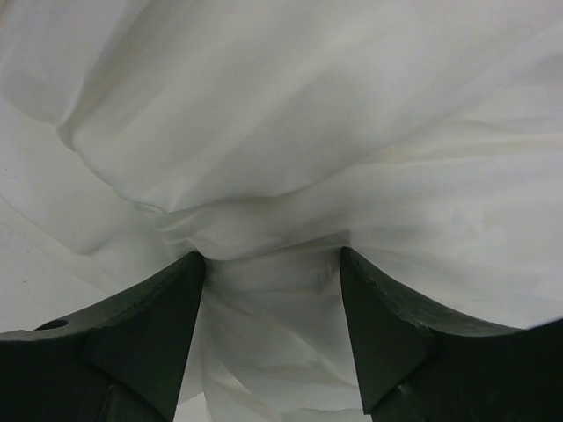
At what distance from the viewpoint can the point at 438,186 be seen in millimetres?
138

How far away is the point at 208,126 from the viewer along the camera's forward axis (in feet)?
0.40

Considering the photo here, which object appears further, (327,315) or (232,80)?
(327,315)

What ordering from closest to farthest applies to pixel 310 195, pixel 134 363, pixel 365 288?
pixel 134 363 < pixel 365 288 < pixel 310 195

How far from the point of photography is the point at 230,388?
7.08 inches

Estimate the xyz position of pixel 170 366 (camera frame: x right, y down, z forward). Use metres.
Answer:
(-0.034, 0.046, 0.105)

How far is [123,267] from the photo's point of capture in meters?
0.15

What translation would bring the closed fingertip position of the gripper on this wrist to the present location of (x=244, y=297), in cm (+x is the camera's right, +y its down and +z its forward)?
(-1.2, 1.8, 0.5)

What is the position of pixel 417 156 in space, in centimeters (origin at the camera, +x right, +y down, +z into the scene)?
(5.2, -2.2, 13.5)

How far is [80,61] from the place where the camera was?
0.11 meters

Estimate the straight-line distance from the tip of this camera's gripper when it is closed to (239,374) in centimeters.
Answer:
6.5

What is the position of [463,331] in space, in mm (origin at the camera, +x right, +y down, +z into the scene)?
(33, 21, 63)

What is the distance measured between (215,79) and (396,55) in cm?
6.2

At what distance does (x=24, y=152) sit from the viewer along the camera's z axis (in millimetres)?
133

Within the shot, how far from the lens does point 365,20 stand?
0.11m

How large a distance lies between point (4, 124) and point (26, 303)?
85mm

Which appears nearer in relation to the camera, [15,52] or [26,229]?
[15,52]

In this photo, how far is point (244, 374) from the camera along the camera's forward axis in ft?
0.55

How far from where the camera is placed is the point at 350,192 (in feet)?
0.44

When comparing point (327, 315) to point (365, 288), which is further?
point (327, 315)

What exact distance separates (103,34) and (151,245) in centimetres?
7.9

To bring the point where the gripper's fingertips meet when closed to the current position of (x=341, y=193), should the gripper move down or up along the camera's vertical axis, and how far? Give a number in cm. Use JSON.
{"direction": "up", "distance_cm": 2.7}

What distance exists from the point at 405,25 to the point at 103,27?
98mm

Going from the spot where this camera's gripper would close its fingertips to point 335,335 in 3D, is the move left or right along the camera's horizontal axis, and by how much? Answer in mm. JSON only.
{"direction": "right", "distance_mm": 29}

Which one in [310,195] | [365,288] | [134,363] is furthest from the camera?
[310,195]

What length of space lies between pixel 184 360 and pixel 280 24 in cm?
11.8

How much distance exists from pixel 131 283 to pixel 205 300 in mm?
33
